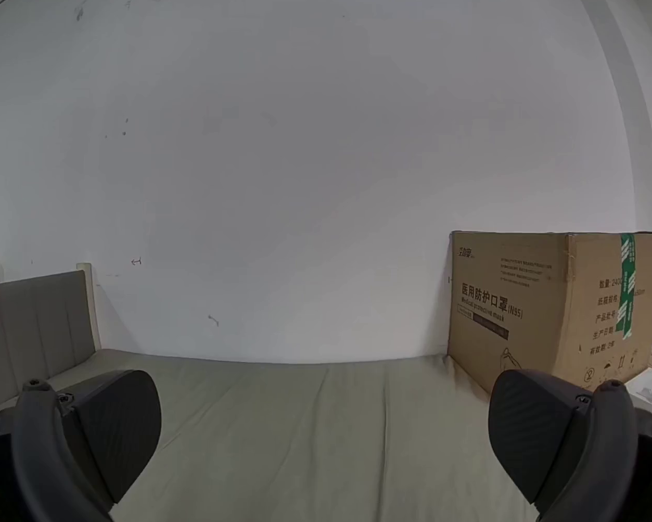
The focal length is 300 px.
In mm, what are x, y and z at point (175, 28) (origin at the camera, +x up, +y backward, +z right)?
(1042, -943, -689)

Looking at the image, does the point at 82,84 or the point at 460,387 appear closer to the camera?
the point at 460,387

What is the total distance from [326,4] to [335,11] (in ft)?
0.206

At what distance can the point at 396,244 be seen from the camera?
1.079 m

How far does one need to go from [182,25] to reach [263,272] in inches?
46.65

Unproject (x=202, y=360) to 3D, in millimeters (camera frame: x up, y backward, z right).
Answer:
(-401, -1064, -483)

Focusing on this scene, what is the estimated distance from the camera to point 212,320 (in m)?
1.078

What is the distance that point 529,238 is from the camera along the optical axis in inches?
24.59

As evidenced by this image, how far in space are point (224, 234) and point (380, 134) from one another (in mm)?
697

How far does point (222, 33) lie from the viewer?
3.152 feet

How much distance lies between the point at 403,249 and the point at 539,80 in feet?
3.724

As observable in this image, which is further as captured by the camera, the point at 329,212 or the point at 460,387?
the point at 329,212

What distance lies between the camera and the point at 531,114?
1.041 m

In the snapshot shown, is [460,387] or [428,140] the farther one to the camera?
[428,140]

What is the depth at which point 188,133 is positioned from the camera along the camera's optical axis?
1002mm

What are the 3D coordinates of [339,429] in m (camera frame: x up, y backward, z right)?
(-0.427, -0.675, 0.035)

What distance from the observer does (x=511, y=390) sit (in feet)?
0.258

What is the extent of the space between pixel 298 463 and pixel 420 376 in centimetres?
55.5

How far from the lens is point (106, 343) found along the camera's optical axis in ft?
3.497

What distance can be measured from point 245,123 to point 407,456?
1.163 metres

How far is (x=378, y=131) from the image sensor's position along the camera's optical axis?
3.389 ft
